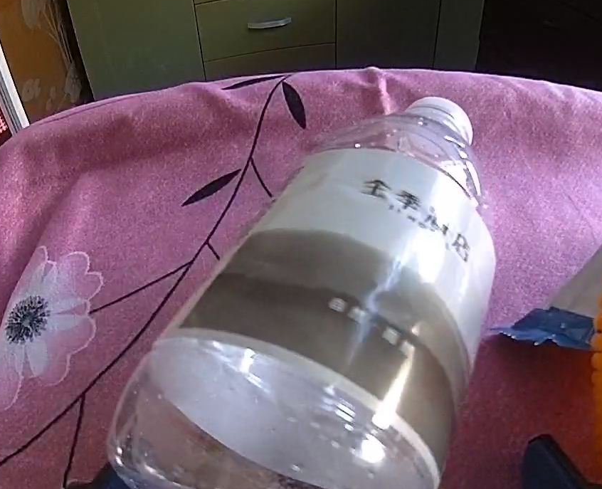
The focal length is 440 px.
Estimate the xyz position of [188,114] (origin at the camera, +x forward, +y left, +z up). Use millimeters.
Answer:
(205, 56, 65)

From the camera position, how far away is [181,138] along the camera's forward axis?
0.204 meters

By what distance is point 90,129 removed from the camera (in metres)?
0.207

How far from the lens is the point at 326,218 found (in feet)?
0.296

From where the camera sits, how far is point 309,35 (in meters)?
1.423

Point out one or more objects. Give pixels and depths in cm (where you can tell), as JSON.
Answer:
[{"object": "clear plastic bottle", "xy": [337, 337]}, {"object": "purple flowered tablecloth", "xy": [117, 252], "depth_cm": 16.9}]

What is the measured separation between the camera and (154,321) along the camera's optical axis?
14.4 cm

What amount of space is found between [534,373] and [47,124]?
262mm

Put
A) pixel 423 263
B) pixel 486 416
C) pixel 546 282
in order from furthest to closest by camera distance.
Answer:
1. pixel 546 282
2. pixel 486 416
3. pixel 423 263

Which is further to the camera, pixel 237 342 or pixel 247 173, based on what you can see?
pixel 247 173

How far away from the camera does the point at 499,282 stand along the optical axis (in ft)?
0.477

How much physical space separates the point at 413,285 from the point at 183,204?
12.7 cm

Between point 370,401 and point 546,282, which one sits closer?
point 370,401

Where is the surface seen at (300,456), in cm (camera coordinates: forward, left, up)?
(6.5, 0.0, -3.4)

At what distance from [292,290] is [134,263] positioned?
0.356 feet

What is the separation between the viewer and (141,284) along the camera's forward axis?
0.156 metres

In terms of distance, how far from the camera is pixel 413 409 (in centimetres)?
7.1

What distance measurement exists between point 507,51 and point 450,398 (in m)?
1.355
